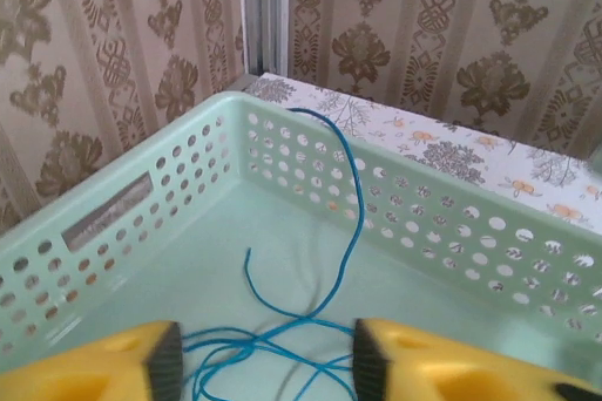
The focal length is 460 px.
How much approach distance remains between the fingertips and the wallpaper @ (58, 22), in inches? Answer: around 10.4 in
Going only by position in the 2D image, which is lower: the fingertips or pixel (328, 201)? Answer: the fingertips
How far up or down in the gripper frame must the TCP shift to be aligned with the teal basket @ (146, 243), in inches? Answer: 4.3 in down
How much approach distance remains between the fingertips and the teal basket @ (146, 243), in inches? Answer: around 7.6 in
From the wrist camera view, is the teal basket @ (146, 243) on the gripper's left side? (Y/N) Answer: Y
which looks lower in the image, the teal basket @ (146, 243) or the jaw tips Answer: the jaw tips
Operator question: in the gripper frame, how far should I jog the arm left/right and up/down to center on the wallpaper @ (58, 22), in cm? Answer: 14.4 cm to the left / 2.7 cm up
